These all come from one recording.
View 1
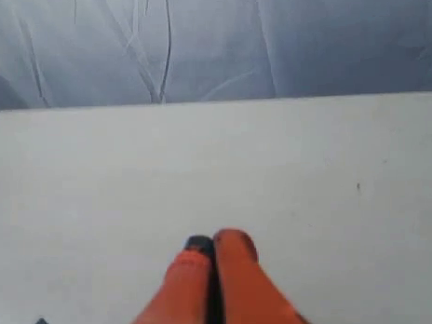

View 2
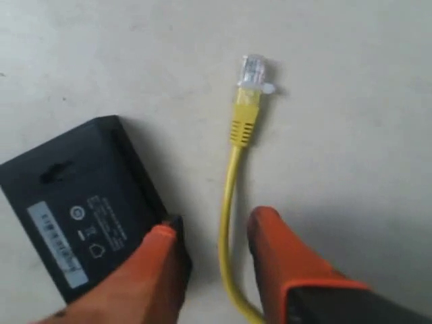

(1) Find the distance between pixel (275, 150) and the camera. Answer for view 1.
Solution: About 61.9 cm
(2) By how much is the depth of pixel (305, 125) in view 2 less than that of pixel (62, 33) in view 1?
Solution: 76.4 cm
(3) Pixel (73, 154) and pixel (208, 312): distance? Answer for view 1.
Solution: About 68.0 cm
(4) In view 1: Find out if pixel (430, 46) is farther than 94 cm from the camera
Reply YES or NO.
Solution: NO
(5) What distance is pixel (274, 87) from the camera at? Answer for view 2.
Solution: About 15.3 cm
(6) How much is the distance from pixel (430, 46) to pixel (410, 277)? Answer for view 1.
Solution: About 40.9 cm
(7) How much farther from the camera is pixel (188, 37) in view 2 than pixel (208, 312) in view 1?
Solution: 6.3 cm
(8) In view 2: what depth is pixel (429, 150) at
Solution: About 15.2 cm
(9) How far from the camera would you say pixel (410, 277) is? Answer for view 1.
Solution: About 44.2 cm
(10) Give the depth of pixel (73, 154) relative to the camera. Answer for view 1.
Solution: About 73.0 cm
